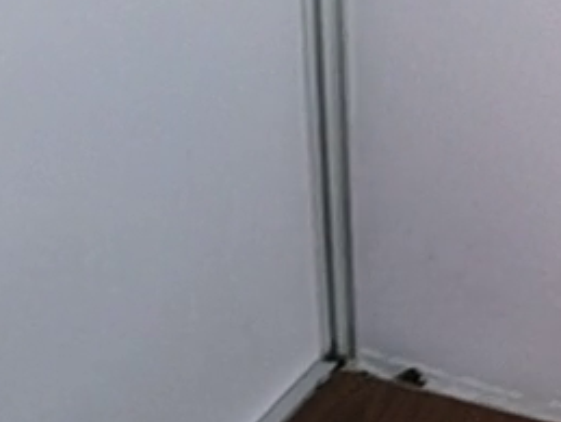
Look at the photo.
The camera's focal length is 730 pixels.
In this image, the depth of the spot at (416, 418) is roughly 64.9 centimeters.
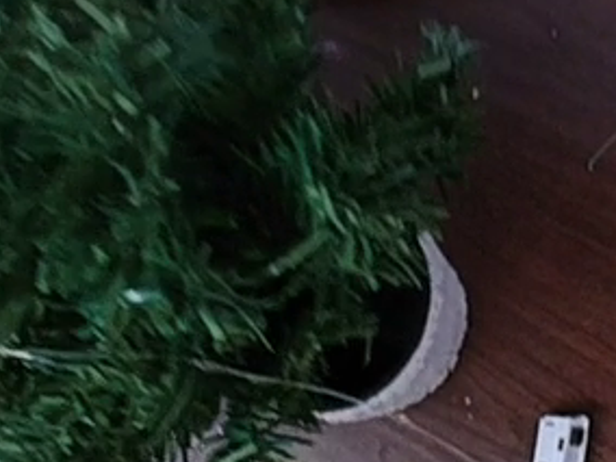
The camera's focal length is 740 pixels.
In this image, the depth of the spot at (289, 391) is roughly 17.6 centimeters.
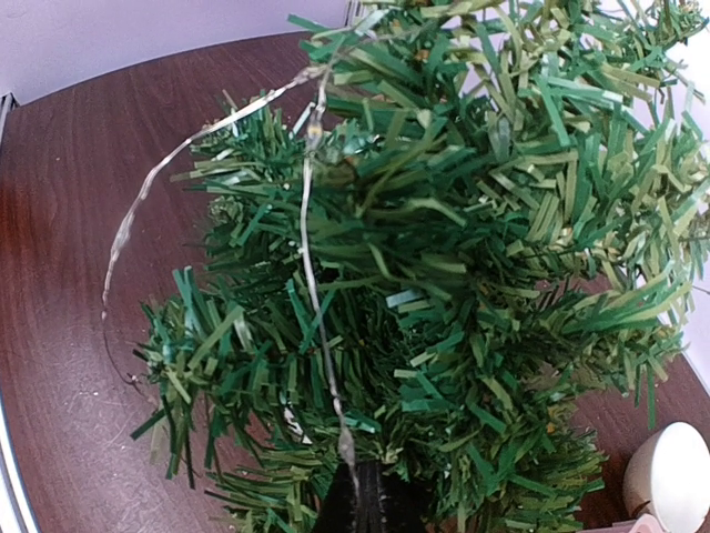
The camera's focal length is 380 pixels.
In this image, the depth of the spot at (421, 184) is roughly 8.3 centimeters.
